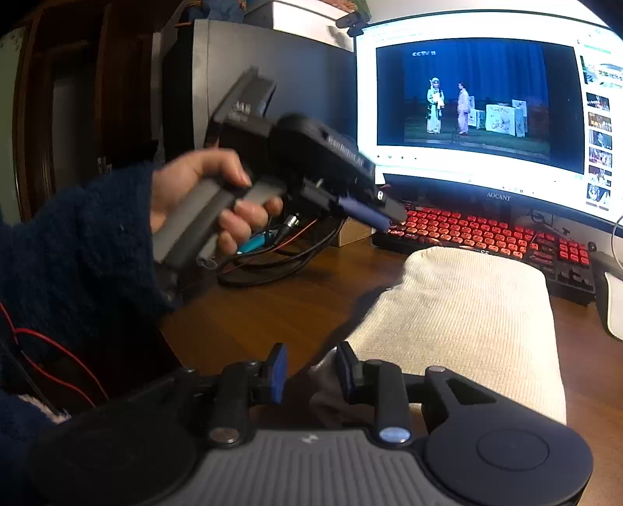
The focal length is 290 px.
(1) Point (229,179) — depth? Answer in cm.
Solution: 20 cm.
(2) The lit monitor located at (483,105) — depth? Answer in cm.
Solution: 34 cm.
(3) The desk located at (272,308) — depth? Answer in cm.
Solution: 30 cm.
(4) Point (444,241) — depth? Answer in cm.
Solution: 39 cm.
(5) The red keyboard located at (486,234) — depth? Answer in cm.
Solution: 38 cm.
